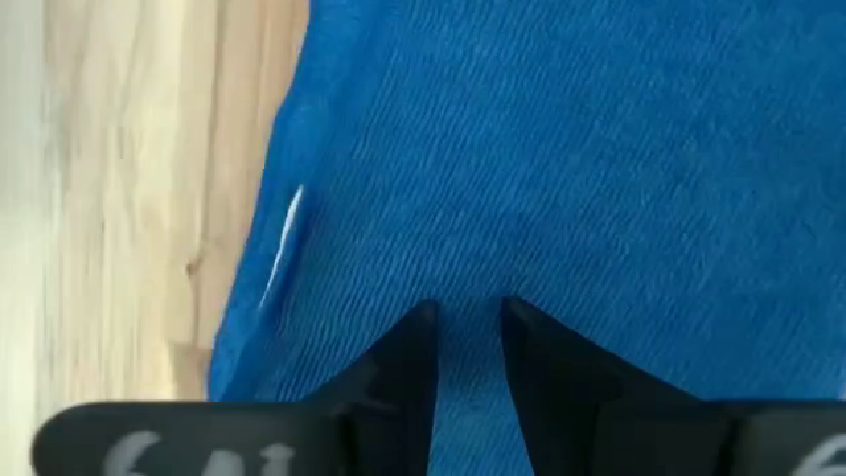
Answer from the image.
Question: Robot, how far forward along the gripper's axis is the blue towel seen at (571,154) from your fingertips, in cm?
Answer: 0.8 cm.

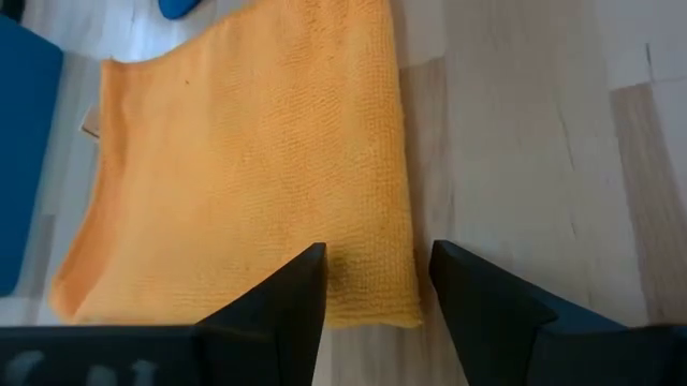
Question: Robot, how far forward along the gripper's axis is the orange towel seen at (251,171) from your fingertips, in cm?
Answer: 4.9 cm.

